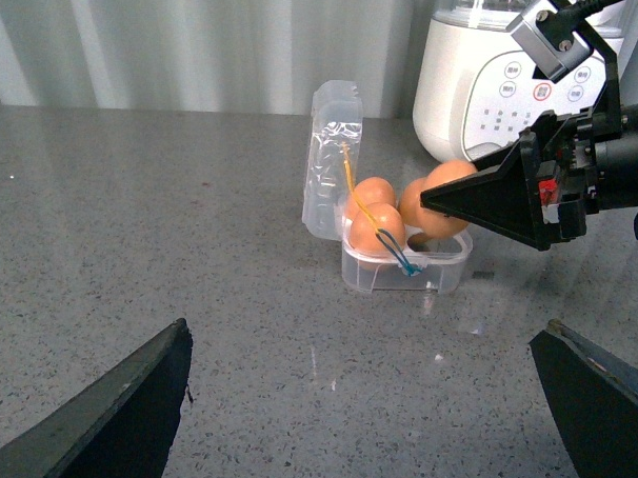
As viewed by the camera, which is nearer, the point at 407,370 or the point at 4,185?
the point at 407,370

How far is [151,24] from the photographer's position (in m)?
0.653

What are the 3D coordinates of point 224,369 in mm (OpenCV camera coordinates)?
(-57, 79, 253)

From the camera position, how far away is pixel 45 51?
26.34 inches

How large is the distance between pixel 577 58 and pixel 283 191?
12.18 inches

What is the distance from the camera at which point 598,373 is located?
0.079 meters

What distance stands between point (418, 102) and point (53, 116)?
56.7 centimetres

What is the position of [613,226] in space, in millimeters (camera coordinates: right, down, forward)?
(307, -13, 431)

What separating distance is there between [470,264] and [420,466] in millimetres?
195

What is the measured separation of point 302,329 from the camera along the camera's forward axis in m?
0.284

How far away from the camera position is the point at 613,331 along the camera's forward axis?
296 mm

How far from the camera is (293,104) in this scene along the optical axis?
2.384 feet

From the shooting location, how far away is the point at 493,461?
8.23 inches

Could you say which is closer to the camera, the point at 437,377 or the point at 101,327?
the point at 437,377

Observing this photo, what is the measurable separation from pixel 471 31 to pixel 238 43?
38.2 centimetres

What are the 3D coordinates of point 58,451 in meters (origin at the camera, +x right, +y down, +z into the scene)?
(-0.038, 0.031, 0.061)

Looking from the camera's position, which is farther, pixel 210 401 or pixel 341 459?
pixel 210 401

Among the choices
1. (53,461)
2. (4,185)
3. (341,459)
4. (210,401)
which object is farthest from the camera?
(4,185)

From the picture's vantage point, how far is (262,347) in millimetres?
268

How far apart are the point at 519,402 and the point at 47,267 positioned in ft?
1.154

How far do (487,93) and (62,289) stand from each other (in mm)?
437

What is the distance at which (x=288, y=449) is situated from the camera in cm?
21.1

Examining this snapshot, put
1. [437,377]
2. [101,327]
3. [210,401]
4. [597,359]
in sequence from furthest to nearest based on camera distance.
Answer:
[101,327] → [437,377] → [210,401] → [597,359]
